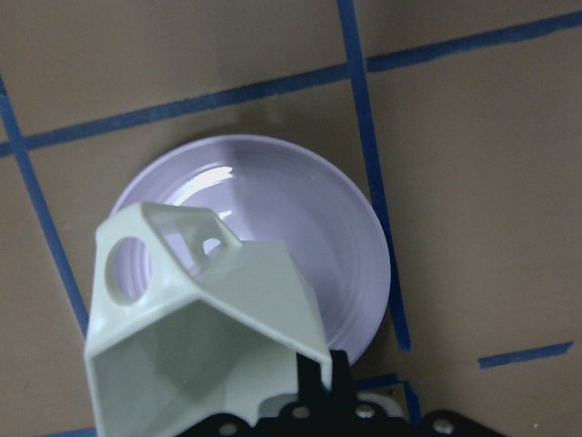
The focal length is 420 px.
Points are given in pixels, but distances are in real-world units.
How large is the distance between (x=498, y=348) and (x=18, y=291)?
0.373 metres

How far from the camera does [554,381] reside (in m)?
0.334

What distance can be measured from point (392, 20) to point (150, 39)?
0.510ft

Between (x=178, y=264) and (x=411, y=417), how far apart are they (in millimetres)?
290

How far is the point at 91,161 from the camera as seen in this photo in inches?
11.52

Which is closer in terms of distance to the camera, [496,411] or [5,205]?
[5,205]

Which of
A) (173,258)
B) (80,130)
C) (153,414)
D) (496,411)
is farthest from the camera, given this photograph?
(496,411)

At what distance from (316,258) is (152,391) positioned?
0.166m

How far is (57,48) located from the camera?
273mm

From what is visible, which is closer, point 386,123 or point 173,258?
point 173,258

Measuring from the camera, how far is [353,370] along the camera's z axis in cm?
33.4

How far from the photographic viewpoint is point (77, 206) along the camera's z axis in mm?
301

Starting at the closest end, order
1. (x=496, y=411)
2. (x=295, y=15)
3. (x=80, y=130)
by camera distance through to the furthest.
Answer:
1. (x=295, y=15)
2. (x=80, y=130)
3. (x=496, y=411)

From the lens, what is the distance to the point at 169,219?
0.173 meters

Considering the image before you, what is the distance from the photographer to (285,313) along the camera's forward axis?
148 mm

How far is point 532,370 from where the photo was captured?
33.2cm

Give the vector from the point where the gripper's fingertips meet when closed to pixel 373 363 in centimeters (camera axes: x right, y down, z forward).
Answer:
(5.0, 5.7, 17.2)

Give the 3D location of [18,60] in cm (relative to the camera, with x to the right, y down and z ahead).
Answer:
(-18.2, -10.4, 27.5)

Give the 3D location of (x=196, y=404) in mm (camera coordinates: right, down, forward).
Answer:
(-41, 78, 174)

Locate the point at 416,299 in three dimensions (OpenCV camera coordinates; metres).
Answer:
(0.092, 0.062, 0.317)

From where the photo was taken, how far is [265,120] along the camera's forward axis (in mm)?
284

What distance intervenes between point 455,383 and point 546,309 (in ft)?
0.298

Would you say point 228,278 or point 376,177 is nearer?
point 228,278

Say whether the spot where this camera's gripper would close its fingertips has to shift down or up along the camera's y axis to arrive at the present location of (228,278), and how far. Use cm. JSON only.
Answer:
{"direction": "up", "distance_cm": 3.7}

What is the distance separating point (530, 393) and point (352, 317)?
16.6 cm

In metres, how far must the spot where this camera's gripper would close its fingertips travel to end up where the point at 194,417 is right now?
0.058

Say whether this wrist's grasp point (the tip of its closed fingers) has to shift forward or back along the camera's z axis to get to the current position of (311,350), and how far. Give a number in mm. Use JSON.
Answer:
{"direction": "back", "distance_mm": 20}
